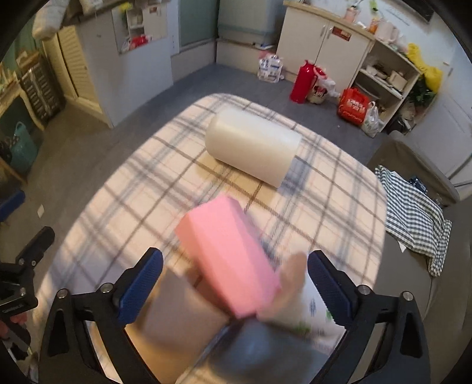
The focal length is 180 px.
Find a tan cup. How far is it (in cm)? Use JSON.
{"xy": [176, 313], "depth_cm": 9.6}
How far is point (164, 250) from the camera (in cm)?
18.3
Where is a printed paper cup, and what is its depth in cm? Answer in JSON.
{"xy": [306, 307], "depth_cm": 11.3}
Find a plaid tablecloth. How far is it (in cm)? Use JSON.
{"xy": [141, 189], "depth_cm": 21.1}
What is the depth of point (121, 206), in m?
0.20
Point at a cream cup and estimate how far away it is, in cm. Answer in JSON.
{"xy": [253, 150], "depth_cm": 18.5}
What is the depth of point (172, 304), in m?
0.10
